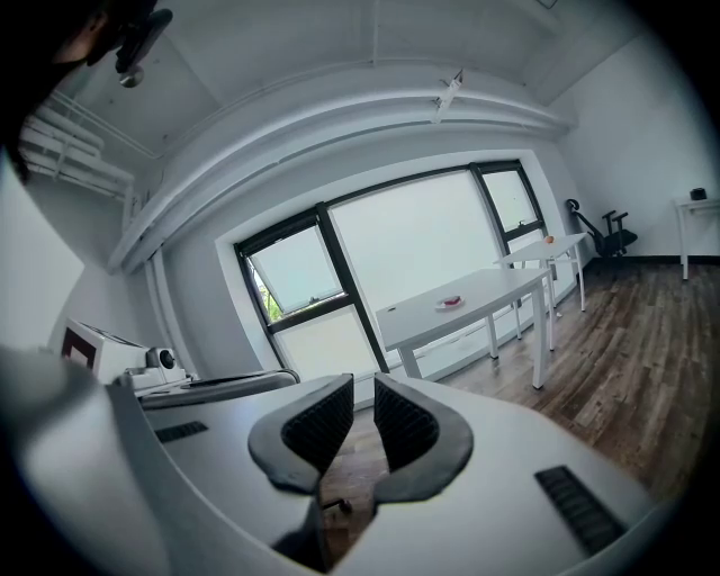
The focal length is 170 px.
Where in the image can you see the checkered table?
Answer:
Can't see any checkered table.
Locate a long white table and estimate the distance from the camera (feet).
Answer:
<485, 295>, 2 ft
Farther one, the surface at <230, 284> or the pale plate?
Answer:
The surface at <230, 284>.
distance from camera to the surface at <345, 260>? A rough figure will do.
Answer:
Approximately 5 ft.
